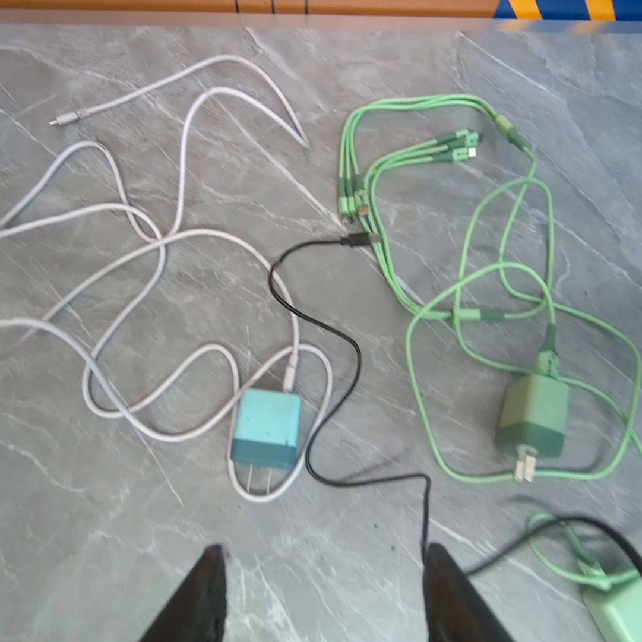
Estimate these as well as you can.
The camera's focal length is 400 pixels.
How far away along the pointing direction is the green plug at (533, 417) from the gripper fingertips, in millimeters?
139 millimeters ahead.
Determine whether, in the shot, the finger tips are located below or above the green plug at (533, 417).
The finger tips appear below the green plug at (533, 417) in the shot.
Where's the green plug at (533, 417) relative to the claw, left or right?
From what I can see, right.
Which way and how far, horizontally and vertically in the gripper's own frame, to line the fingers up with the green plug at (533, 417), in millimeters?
Go 128 millimeters right and 65 millimeters down.
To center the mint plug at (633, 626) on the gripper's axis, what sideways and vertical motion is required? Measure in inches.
Shift 7.0 inches right and 6.1 inches down.
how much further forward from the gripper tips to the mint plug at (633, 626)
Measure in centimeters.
Still 7.4 centimeters.
